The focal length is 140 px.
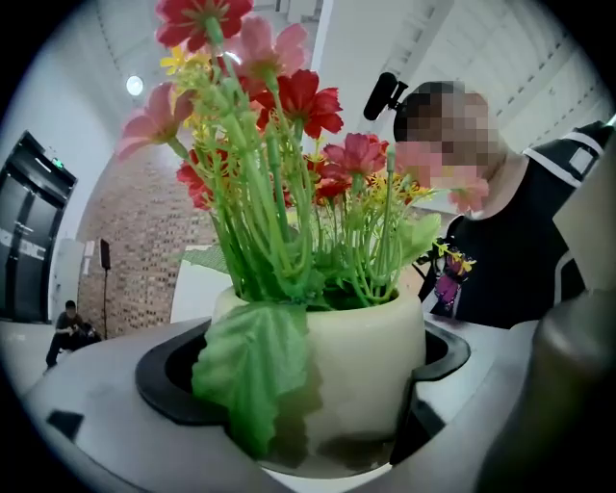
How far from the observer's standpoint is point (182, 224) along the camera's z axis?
4.906 feet

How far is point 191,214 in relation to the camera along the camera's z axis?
155.5 cm

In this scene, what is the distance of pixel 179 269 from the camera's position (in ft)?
4.372

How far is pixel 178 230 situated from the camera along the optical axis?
1.466 metres
